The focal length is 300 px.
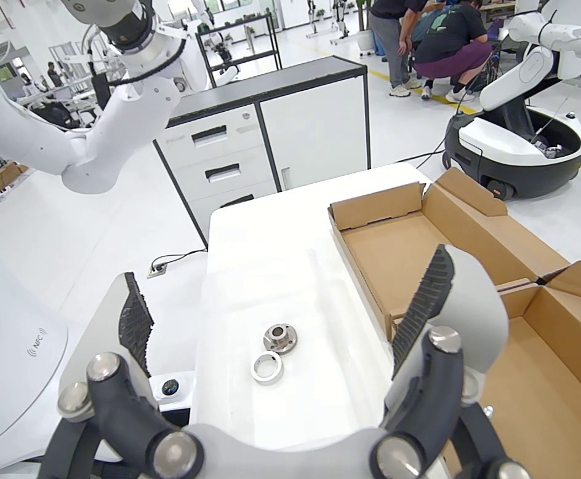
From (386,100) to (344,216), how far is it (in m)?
3.432

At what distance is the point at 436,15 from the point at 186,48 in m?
3.627

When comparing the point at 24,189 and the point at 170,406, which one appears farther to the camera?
the point at 24,189

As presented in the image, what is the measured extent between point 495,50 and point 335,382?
3840 mm

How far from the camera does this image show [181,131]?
0.986 m

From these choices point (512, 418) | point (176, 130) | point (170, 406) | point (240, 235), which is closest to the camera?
point (512, 418)

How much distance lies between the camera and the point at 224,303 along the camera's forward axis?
1.887ft

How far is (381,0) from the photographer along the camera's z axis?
3045 millimetres

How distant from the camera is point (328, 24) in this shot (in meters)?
5.768

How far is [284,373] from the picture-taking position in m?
0.437

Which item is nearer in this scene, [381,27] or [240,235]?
[240,235]

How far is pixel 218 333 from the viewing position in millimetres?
519

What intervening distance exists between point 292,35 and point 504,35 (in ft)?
12.985

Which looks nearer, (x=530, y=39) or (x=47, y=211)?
(x=530, y=39)

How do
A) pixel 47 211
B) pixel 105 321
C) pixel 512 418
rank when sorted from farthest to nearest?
pixel 47 211 → pixel 512 418 → pixel 105 321

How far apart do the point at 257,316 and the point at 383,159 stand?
7.422 feet

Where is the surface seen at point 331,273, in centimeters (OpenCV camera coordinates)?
(7.4, 6.7, 58.3)

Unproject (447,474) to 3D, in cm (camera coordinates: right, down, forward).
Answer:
(16.7, 25.1, 29.1)

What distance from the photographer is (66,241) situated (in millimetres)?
2337

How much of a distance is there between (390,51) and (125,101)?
3718 mm

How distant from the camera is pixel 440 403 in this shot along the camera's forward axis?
64mm

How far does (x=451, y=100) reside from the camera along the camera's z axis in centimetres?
305.9

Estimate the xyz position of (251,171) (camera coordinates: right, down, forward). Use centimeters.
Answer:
(-15.5, -24.8, 110.5)
